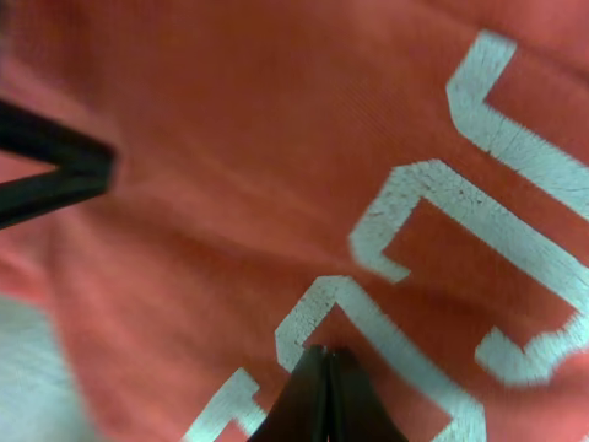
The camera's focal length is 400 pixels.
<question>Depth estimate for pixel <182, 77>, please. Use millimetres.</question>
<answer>Roughly 112 millimetres</answer>
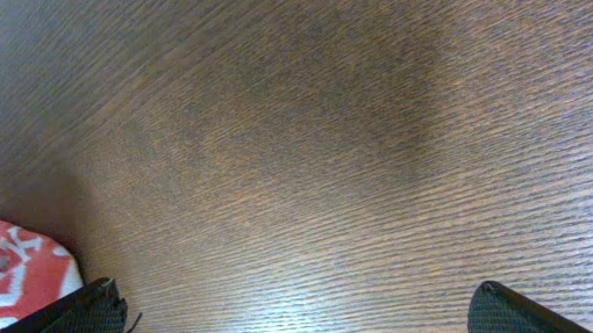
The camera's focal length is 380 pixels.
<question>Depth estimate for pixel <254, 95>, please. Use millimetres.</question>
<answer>Roughly 164 millimetres</answer>
